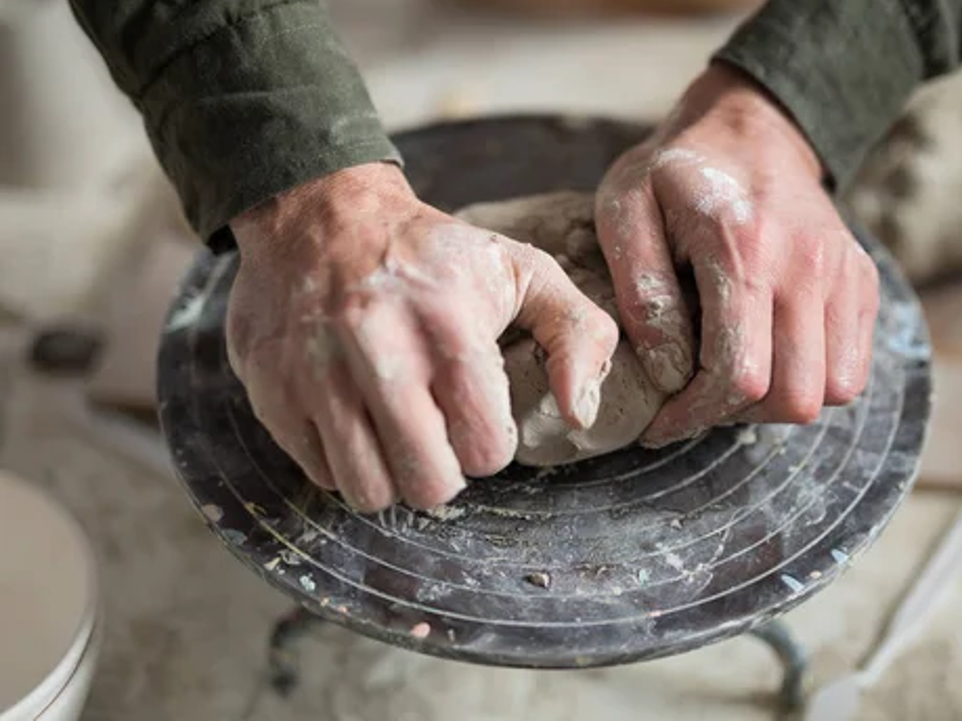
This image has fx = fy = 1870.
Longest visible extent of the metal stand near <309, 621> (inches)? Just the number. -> 8.2
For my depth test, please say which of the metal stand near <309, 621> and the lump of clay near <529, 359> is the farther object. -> metal stand
